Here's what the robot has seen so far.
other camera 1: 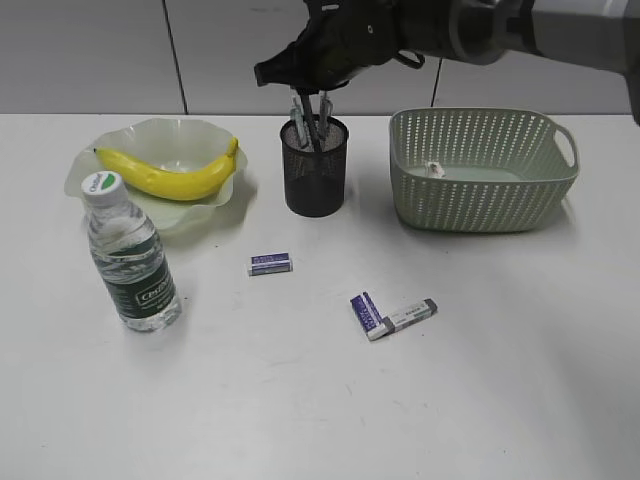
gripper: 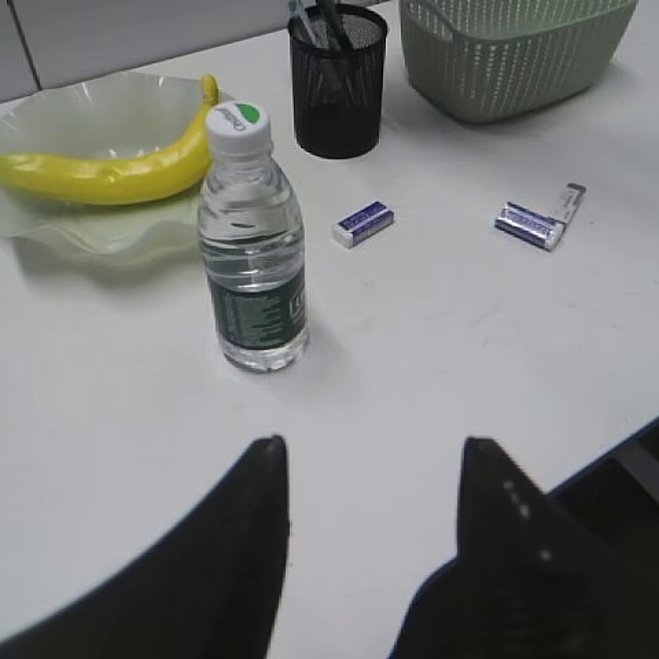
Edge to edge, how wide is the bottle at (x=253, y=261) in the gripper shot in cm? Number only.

5.7

